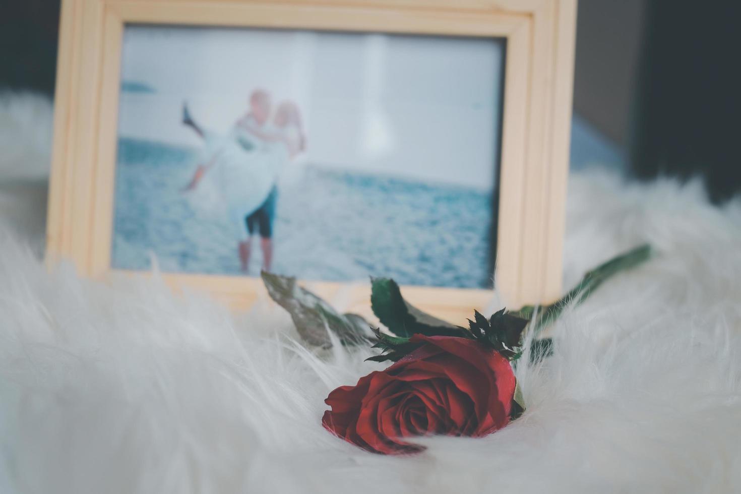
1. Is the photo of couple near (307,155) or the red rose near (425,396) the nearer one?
red rose
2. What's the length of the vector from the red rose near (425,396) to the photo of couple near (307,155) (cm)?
14.6
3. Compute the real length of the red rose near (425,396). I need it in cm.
5.3
